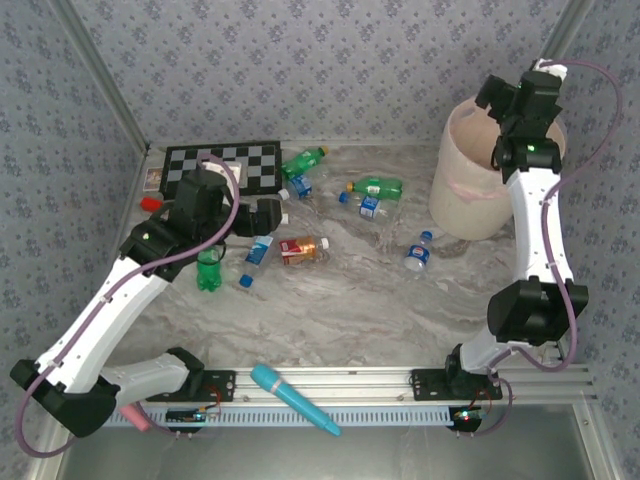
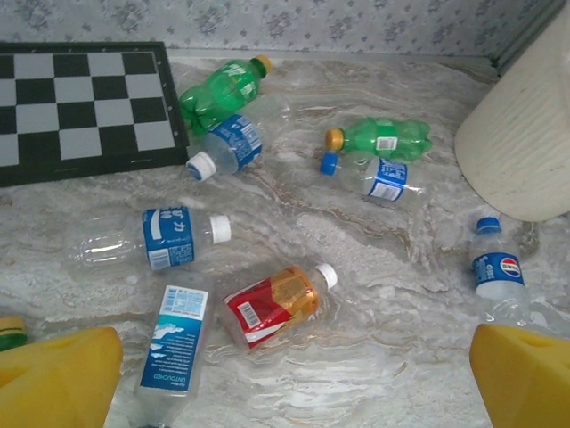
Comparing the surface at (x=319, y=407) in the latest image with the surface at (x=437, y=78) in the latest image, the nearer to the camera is the surface at (x=319, y=407) in the latest image.
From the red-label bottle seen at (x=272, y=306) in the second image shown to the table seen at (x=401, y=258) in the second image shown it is 219 mm.
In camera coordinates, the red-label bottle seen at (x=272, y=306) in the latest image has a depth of 346 mm.
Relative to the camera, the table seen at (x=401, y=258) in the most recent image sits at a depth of 480 mm.
